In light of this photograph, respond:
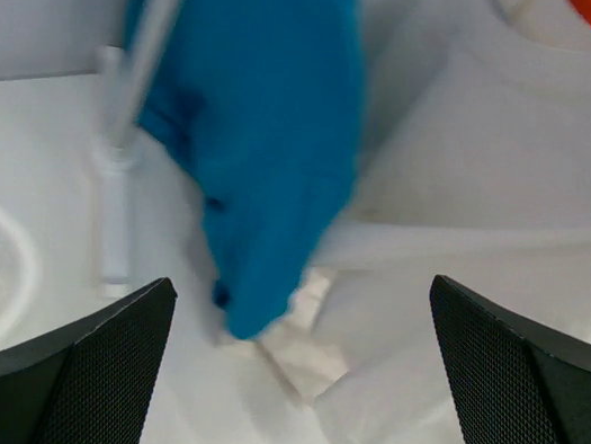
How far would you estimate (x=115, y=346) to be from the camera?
10.5 centimetres

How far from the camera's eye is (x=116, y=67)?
0.609 m

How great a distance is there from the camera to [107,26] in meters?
0.594

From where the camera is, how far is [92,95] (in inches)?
23.55

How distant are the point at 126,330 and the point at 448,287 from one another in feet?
0.303

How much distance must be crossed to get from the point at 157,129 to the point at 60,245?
20.5cm

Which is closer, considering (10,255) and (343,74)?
(343,74)

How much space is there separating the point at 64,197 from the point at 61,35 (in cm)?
22.1

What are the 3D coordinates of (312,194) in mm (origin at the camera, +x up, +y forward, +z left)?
(21, 341, -13)

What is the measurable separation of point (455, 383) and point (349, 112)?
0.692ft

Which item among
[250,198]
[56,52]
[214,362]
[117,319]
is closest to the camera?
[117,319]

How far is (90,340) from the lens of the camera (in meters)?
0.094

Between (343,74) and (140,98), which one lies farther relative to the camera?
(140,98)

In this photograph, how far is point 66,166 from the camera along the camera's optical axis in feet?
1.728

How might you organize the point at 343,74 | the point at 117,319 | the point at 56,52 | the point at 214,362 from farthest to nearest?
the point at 56,52 > the point at 214,362 > the point at 343,74 > the point at 117,319

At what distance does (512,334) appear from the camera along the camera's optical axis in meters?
0.091

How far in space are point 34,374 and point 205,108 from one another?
1.537 feet

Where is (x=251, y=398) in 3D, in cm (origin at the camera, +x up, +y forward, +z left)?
(-18.9, 46.6, 4.7)

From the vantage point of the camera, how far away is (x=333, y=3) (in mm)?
288

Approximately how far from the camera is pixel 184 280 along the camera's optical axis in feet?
1.667

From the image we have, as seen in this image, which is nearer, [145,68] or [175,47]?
[145,68]

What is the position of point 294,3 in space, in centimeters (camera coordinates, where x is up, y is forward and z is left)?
(15.7, 32.1, 0.1)

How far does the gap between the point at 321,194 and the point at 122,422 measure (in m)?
0.246
